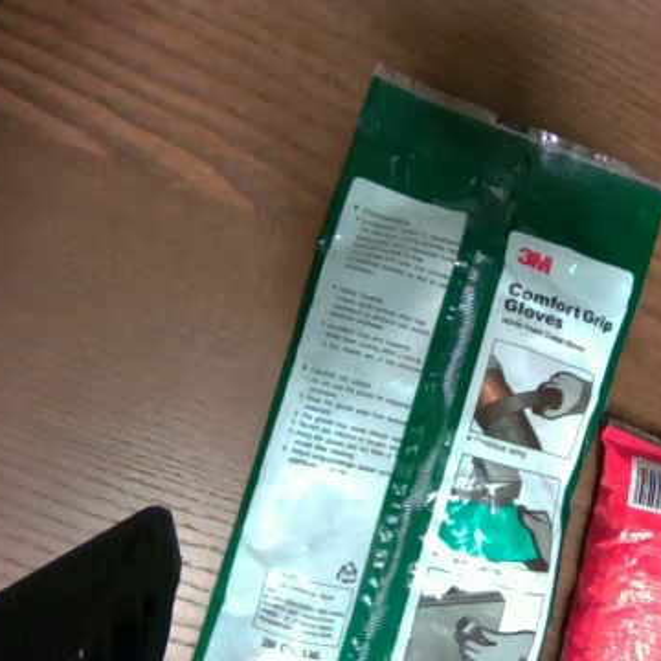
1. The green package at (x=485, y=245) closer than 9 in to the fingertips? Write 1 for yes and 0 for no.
1
